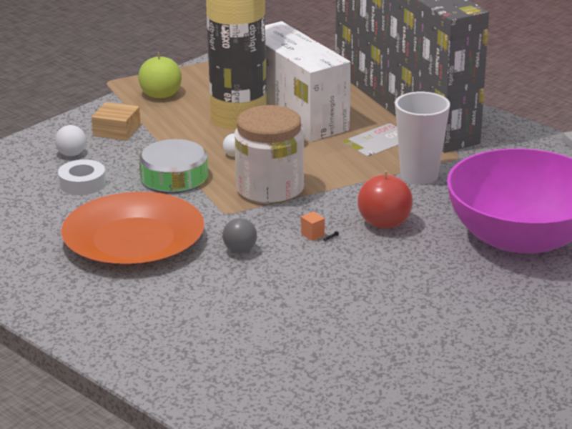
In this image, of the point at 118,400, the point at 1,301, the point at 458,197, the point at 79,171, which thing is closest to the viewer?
the point at 118,400

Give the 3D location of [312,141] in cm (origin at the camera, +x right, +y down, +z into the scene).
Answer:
(3.5, -9.6, 189.1)

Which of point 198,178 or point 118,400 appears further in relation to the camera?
point 198,178

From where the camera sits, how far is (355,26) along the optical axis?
1996 mm

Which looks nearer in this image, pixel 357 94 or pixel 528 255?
pixel 528 255

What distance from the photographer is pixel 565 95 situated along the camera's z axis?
13.742 feet

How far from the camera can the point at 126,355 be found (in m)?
1.476

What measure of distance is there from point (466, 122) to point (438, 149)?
103 mm

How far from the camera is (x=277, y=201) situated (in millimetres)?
1742

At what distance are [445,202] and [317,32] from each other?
2.923m

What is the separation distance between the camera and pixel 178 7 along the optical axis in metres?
4.812

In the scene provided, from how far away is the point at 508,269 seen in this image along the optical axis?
161.3 cm

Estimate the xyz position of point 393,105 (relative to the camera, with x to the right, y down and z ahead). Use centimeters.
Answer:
(14.5, -14.7, 195.1)

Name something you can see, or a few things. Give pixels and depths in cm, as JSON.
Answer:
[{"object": "plate", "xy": [132, 227], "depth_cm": 169.4}, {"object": "card", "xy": [374, 140], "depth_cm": 189.1}]

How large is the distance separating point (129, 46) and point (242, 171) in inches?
112.90

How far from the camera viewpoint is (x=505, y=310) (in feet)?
5.059

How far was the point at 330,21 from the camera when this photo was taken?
4697mm

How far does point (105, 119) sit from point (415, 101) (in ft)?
1.345
